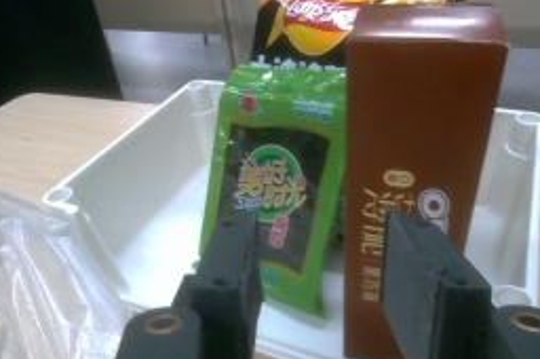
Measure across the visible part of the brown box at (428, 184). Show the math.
True span ≈ 5.2 cm
Opposite edges: (344, 183), (477, 185)
Span in pixels = sqrt((477 - 344)^2 + (185 - 183)^2) = 133 px
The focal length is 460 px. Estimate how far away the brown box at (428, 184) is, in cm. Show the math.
Depth = focal length * true span / span in pixels = 460 * 5.2 / 133 = 18.0 cm
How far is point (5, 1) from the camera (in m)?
1.30
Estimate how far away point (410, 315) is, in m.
0.09
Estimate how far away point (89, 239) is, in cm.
30.4
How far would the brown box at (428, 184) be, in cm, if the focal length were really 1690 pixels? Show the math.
Depth = focal length * true span / span in pixels = 1690 * 5.2 / 133 = 66.1 cm
